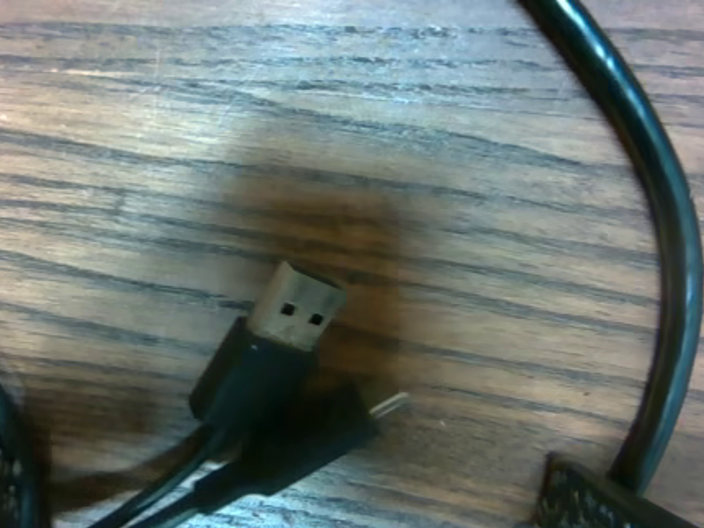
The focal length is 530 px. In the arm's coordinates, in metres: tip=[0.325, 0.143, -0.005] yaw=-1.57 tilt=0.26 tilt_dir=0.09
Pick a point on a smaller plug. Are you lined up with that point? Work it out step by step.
Smaller plug: at (379, 407)
Where the gripper would land: (288, 486)
Gap right in the picture: about 0.016 m
Gap up in the picture: about 0.014 m
Picture right, in the arm's axes = (cos(yaw), sin(yaw)) = (cos(-1.57), sin(-1.57)) = (0.001, -1.000)
Picture up, in the arm's axes = (-sin(yaw), cos(yaw)) = (1.000, 0.001)
Move = gap right * picture right + gap up * picture up = 0.016 * (0.001, -1.000) + 0.014 * (1.000, 0.001) = (0.014, -0.016) m
Target = tip + move = (0.325, 0.143) + (0.014, -0.016) = (0.339, 0.127) m
Distance to move = sqrt(0.014^2 + (-0.016)^2) = 0.021 m
Lined up (within 0.02 m)? 0.021 >= 0.02, so no
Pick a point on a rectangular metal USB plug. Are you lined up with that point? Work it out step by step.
Rectangular metal USB plug: at (293, 311)
Where the gripper would land: (288, 486)
Gap right in the picture: about 0.000 m
Gap up in the picture: about 0.032 m
Picture right, in the arm's axes = (cos(yaw), sin(yaw)) = (cos(-1.57), sin(-1.57)) = (0.001, -1.000)
Picture up, in the arm's axes = (-sin(yaw), cos(yaw)) = (1.000, 0.001)
Move = gap right * picture right + gap up * picture up = 0.000 * (0.001, -1.000) + 0.032 * (1.000, 0.001) = (0.032, 0.000) m
Target = tip + move = (0.325, 0.143) + (0.032, 0.000) = (0.357, 0.143) m
Distance to move = sqrt(0.032^2 + 0.000^2) = 0.032 m
Lined up (within 0.02 m)? 0.032 >= 0.02, so no
